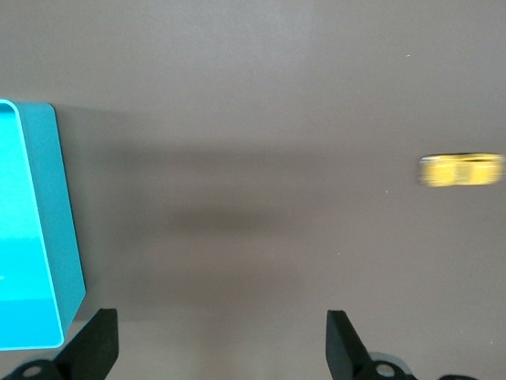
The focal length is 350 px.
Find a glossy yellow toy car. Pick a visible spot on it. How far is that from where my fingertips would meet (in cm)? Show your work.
Where the fingertips would meet: pixel (224, 317), depth ≈ 16.4 cm
Glossy yellow toy car: pixel (471, 168), depth ≈ 52.6 cm
Ahead = object depth - fingertip depth = 52.6 - 16.4 = 36.2 cm
Right of the fingertips ≈ 34.9 cm
Down from the fingertips ≈ -8.5 cm
Distance = √(ahead² + right² + down²) = √(36.2² + 34.9² + (-8.5)²) = 51.0 cm
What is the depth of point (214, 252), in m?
0.549
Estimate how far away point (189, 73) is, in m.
0.471
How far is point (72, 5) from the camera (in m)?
0.442
